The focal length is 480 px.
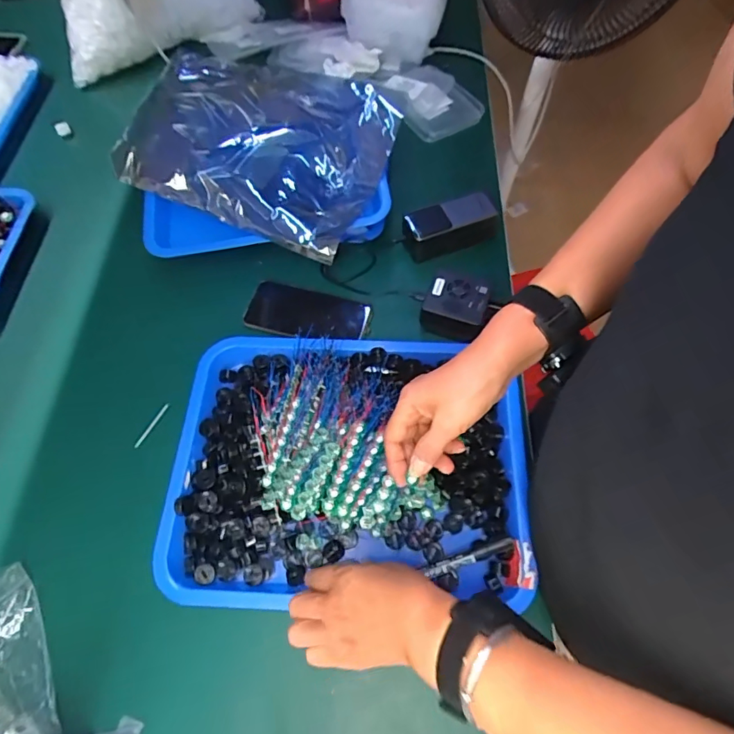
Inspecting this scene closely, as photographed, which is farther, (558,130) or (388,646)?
(558,130)

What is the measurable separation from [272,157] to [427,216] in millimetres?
224

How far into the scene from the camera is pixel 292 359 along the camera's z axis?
59.4 centimetres

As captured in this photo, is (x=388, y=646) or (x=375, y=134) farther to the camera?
(x=375, y=134)

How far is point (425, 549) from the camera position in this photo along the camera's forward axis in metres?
0.512

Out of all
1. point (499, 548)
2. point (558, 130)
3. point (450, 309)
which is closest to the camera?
point (499, 548)

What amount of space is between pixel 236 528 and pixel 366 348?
9.87 inches

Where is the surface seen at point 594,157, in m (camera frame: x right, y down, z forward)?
(0.772, -0.708, 1.624)

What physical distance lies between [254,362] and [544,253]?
143.3 centimetres

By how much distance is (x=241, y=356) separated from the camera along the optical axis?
1.964 feet

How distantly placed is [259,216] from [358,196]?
0.450ft

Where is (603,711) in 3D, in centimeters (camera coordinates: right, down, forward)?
(12.5, 18.1, 25.2)

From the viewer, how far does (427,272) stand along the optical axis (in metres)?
0.709

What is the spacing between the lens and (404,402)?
0.413 metres

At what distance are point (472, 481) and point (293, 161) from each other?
48.2cm

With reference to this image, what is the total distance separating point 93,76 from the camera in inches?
32.06

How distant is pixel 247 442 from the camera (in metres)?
0.519

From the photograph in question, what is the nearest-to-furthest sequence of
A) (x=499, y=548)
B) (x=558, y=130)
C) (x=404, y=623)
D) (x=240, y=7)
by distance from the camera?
(x=404, y=623) → (x=499, y=548) → (x=240, y=7) → (x=558, y=130)

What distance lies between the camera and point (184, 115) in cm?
67.3

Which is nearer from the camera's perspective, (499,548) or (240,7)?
(499,548)

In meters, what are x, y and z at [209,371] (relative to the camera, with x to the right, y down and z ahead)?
(-0.194, 0.006, 0.592)

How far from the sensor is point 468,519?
518mm

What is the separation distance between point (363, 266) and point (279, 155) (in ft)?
0.612
